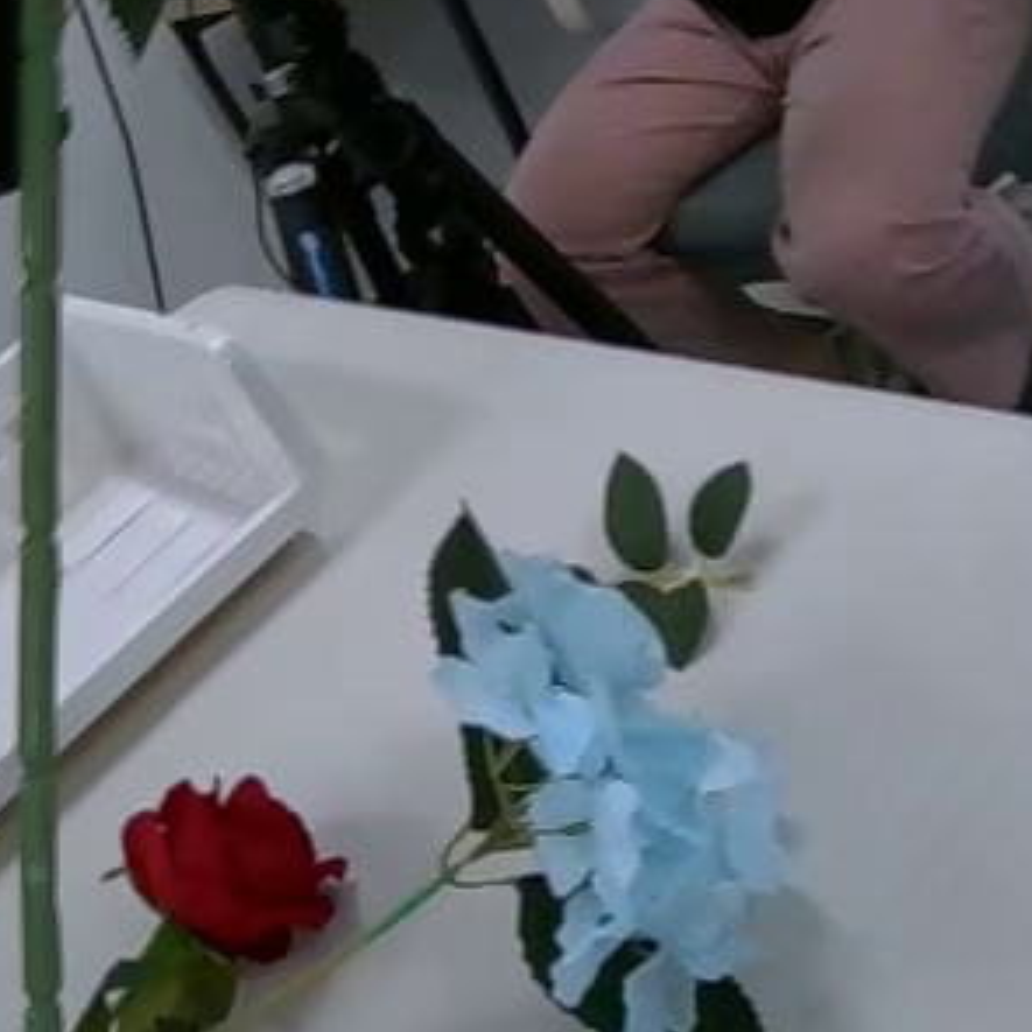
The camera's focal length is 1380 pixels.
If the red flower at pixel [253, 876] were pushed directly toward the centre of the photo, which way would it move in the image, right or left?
Right.
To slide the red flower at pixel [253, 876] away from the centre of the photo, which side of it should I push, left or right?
Right.
